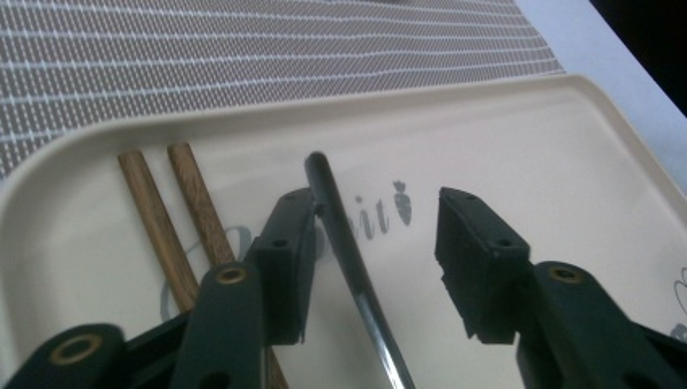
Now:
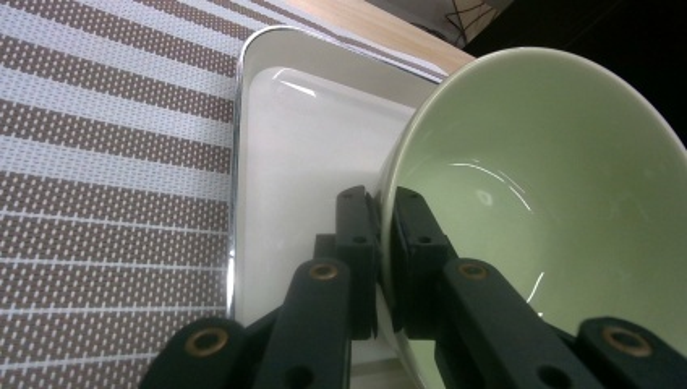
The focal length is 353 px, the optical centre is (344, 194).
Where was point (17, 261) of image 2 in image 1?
out of view
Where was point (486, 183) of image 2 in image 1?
out of view
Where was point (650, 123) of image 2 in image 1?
out of view
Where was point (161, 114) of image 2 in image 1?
out of view
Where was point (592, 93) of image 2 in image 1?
out of view
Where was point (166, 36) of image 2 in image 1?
out of view
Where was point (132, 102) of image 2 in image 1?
out of view
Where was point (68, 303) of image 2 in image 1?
out of view
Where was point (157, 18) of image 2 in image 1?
out of view
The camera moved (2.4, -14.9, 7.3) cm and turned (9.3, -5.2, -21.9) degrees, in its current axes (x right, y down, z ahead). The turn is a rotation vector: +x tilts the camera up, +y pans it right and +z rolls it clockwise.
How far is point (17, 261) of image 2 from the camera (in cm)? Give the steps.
Match in image 1: out of view, so can't triangulate
Depth by eye ≈ 9.3 cm
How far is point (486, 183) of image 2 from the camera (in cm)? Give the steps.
Match in image 1: out of view, so can't triangulate
Depth by eye ≈ 17.2 cm
